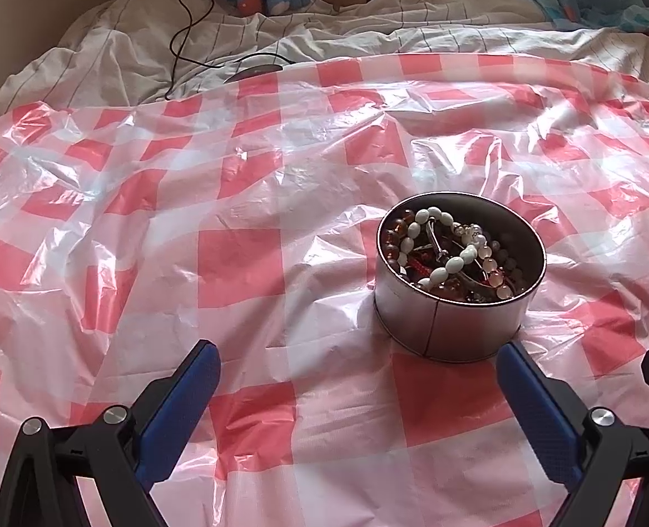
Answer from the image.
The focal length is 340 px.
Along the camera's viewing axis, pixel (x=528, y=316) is 18.4 cm out.
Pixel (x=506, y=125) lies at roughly 32.7 cm from the camera.
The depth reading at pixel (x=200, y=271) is 21.1 cm.
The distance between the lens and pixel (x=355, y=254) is 22.6 cm.
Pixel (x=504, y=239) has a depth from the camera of 20.1 cm.
